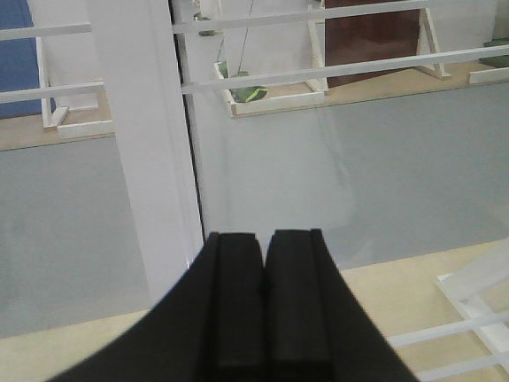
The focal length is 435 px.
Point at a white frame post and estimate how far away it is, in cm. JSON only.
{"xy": [146, 126], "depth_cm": 46.6}
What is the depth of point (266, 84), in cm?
48.8
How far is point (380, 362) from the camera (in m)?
0.073
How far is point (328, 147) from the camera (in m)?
0.545
